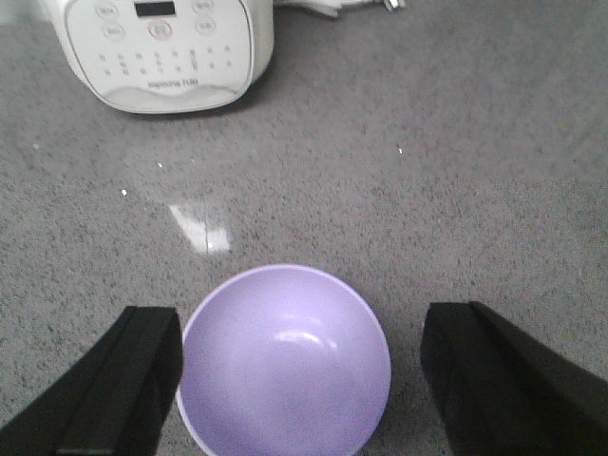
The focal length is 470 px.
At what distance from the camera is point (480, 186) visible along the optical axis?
1.473 ft

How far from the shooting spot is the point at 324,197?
0.434 m

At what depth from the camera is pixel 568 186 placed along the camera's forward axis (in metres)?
0.454

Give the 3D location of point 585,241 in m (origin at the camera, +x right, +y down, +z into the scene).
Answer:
(0.254, 0.026, 0.422)

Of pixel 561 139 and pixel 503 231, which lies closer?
pixel 503 231

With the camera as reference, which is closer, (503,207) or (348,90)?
(503,207)

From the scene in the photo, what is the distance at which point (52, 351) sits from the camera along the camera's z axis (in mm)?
350

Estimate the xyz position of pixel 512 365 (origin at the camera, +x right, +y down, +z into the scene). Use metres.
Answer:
(0.039, 0.028, 0.088)

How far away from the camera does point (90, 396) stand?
0.080m

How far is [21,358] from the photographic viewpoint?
347 millimetres

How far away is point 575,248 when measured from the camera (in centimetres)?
41.8

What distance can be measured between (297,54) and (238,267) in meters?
0.275

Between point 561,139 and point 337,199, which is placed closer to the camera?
point 337,199

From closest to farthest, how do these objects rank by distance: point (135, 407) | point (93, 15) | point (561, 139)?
point (135, 407), point (93, 15), point (561, 139)

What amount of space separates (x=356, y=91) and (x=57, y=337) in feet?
1.203

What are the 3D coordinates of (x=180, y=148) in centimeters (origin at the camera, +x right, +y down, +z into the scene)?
(-11.8, -6.3, 45.8)

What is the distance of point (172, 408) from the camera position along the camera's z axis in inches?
12.87

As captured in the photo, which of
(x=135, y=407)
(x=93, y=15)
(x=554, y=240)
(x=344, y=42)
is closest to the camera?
(x=135, y=407)

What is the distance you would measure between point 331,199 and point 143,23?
215 mm

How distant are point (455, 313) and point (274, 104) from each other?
0.418 meters

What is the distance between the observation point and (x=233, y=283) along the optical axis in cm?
32.2

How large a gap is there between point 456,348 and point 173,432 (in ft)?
0.923
